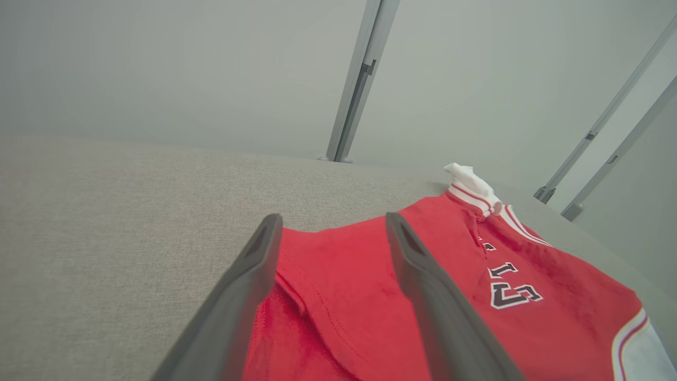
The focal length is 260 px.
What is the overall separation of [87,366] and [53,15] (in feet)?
1.766

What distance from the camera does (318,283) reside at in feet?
0.612

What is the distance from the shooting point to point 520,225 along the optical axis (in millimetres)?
326

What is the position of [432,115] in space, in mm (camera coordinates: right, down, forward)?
(269, -193, 736)

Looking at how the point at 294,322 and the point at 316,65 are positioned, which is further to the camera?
the point at 316,65

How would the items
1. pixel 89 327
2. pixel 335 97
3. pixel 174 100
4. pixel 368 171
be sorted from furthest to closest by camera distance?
pixel 335 97 > pixel 174 100 > pixel 368 171 > pixel 89 327

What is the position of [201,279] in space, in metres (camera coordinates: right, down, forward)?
(-0.093, 0.066, 0.179)

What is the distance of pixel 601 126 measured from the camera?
0.925m

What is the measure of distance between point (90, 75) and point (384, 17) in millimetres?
576

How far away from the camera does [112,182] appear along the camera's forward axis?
24.1 cm

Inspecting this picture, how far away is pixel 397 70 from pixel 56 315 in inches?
26.84

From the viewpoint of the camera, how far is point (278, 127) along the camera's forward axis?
0.613 metres

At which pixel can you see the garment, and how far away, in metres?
[476,286], 0.232 metres

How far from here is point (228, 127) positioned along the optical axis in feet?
1.885

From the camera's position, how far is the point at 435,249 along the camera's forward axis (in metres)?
0.243

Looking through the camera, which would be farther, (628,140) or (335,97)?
(628,140)

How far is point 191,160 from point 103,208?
4.61 inches

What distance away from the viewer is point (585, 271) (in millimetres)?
254
